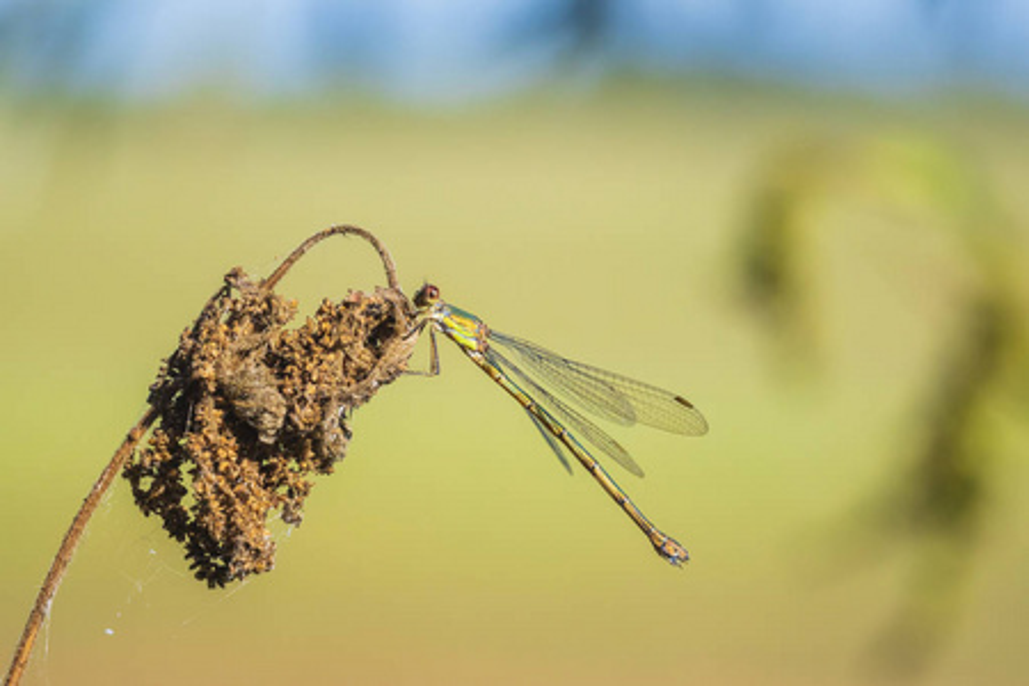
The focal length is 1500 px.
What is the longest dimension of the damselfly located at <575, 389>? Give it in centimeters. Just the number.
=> 4.2
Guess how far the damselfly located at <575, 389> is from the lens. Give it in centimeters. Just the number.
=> 17.4
